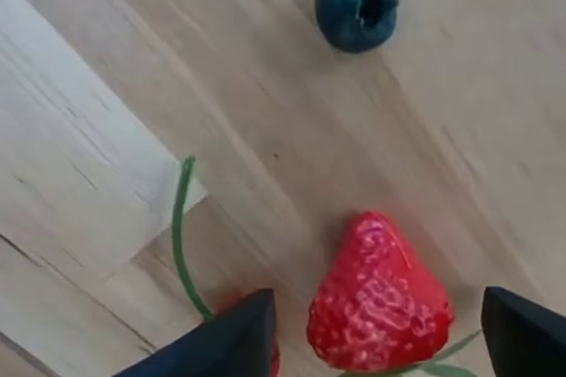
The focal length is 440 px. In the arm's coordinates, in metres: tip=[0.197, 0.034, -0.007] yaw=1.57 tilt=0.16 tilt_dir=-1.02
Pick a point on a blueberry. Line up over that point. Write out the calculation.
Blueberry: pixel (356, 14)
Spot straight below the gripper: (385, 305)
Offset right in the picture ≈ -0.008 m
Offset up in the picture ≈ 0.065 m
Picture right, in the arm's axes = (cos(yaw), sin(yaw)) = (cos(1.57), sin(1.57)) = (0.001, 1.000)
Picture up, in the arm's axes = (-sin(yaw), cos(yaw)) = (-1.000, 0.001)
Move = offset right * picture right + offset up * picture up = -0.008 * (0.001, 1.000) + 0.065 * (-1.000, 0.001) = (-0.065, -0.008) m
Goal = tip + move = (0.197, 0.034) + (-0.065, -0.008) = (0.132, 0.026) m
Length of the move = sqrt((-0.065)^2 + (-0.008)^2) = 0.065 m
Already lined up (within 0.02 m)? 0.065 >= 0.02, so no
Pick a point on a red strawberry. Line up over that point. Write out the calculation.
Red strawberry: pixel (374, 285)
Spot straight below the gripper: (385, 305)
Offset right in the picture ≈ -0.002 m
Offset up in the picture ≈ 0.012 m
Picture right, in the arm's axes = (cos(yaw), sin(yaw)) = (cos(1.57), sin(1.57)) = (0.001, 1.000)
Picture up, in the arm's axes = (-sin(yaw), cos(yaw)) = (-1.000, 0.001)
Move = offset right * picture right + offset up * picture up = -0.002 * (0.001, 1.000) + 0.012 * (-1.000, 0.001) = (-0.012, -0.002) m
Goal = tip + move = (0.197, 0.034) + (-0.012, -0.002) = (0.185, 0.032) m
Length of the move = sqrt((-0.012)^2 + (-0.002)^2) = 0.012 m
Already lined up (within 0.02 m)? 0.012 < 0.02, so yes
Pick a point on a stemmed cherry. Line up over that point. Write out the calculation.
Stemmed cherry: pixel (177, 238)
Spot straight below the gripper: (385, 305)
Offset right in the picture ≈ -0.055 m
Offset up in the picture ≈ 0.013 m
Picture right, in the arm's axes = (cos(yaw), sin(yaw)) = (cos(1.57), sin(1.57)) = (0.001, 1.000)
Picture up, in the arm's axes = (-sin(yaw), cos(yaw)) = (-1.000, 0.001)
Move = offset right * picture right + offset up * picture up = -0.055 * (0.001, 1.000) + 0.013 * (-1.000, 0.001) = (-0.013, -0.055) m
Goal = tip + move = (0.197, 0.034) + (-0.013, -0.055) = (0.184, -0.021) m
Length of the move = sqrt((-0.013)^2 + (-0.055)^2) = 0.057 m
Already lined up (within 0.02 m)? 0.057 >= 0.02, so no
